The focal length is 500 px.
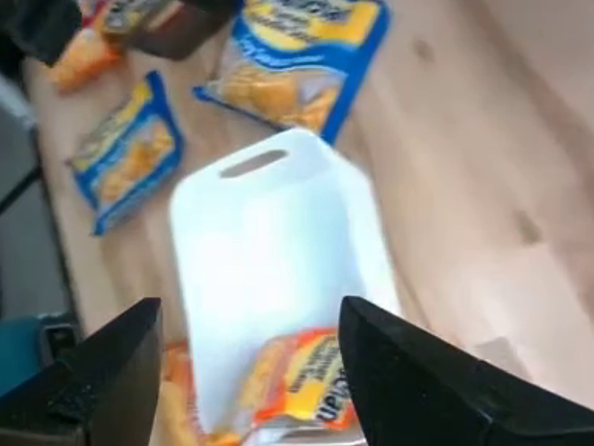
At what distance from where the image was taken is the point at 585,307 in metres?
0.32

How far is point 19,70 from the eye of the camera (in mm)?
683

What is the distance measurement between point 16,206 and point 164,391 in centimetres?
222.8

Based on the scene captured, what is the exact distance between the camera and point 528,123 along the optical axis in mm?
341

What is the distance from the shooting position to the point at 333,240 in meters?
0.40

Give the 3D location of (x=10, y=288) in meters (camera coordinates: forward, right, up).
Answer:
(2.219, -1.368, -0.313)

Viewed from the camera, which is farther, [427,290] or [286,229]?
[286,229]

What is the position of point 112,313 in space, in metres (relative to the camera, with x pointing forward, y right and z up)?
(0.524, -0.201, -0.099)

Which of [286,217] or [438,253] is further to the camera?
[286,217]

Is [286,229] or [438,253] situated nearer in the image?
[438,253]

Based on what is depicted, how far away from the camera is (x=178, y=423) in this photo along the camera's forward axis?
421 mm

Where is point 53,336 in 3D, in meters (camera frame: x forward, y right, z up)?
(0.513, -0.265, -0.124)

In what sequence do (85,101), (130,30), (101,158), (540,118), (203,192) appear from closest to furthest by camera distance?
(540,118) < (203,192) < (130,30) < (101,158) < (85,101)

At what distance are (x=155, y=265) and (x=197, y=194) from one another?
0.15m

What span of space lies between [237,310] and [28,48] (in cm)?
25.2

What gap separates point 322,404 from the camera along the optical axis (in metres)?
0.28

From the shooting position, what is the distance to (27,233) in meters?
2.19

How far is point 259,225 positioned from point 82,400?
373 mm

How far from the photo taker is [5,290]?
224.7 centimetres

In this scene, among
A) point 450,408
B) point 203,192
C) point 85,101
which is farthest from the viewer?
point 85,101

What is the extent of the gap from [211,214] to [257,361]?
12.1cm

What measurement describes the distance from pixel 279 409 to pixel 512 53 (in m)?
0.27

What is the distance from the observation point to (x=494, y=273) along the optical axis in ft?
1.12
